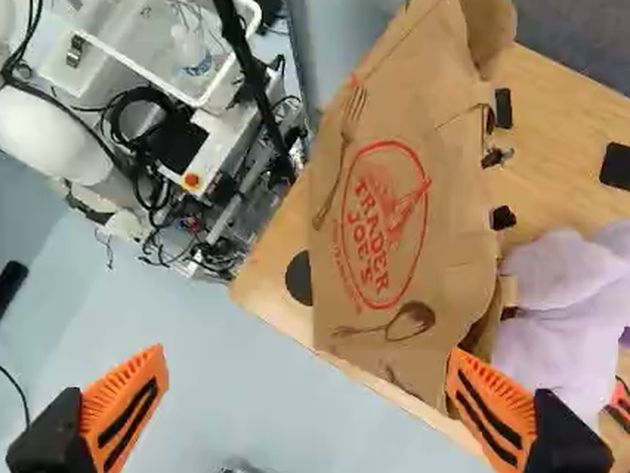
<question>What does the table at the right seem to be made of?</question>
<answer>It seems to be made of light-coloured wood.</answer>
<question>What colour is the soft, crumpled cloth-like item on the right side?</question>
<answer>Pale lavender</answer>
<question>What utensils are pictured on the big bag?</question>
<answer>Its printed design includes a fork and a spoon.</answer>
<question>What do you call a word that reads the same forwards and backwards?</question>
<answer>A palindrome</answer>
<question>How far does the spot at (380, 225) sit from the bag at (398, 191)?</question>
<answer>About 49 millimeters, straight-line.</answer>
